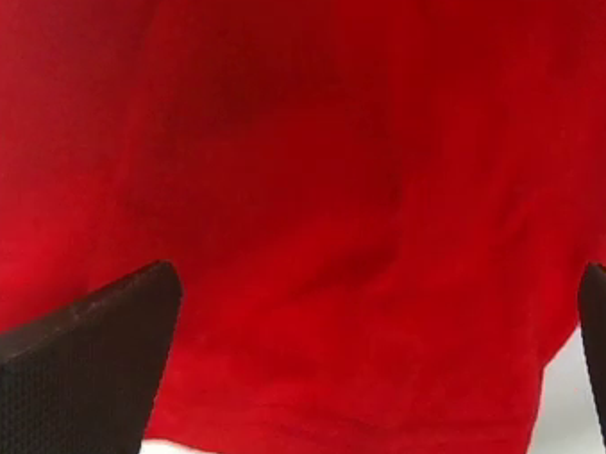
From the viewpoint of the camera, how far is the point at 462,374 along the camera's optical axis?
0.679 feet

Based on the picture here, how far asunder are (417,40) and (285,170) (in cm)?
4.4

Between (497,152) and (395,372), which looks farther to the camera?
(395,372)

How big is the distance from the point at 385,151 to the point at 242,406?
0.088 m

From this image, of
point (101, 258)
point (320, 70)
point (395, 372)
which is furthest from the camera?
point (395, 372)

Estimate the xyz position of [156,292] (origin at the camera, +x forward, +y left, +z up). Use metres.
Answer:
(0.140, 0.028, -0.012)

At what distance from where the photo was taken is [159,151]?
0.165m

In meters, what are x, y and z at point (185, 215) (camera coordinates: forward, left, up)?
(0.174, 0.028, 0.003)

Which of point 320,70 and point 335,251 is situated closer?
point 320,70

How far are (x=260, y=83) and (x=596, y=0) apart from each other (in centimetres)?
7.9

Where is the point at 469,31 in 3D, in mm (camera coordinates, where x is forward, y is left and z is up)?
(154, -37, 44)

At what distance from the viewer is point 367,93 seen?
0.160 meters

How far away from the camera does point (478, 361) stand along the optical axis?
0.205 metres

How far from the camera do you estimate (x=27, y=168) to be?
0.167 metres

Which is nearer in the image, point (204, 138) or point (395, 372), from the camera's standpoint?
point (204, 138)

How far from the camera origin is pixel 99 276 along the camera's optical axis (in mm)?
180

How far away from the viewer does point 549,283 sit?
0.197m

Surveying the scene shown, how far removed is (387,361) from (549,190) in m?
0.067

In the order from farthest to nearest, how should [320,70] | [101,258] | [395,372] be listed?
[395,372] → [101,258] → [320,70]

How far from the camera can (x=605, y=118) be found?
0.554ft

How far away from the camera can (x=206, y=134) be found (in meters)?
0.163

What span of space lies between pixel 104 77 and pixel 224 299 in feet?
0.207

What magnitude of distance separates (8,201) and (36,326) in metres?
0.069
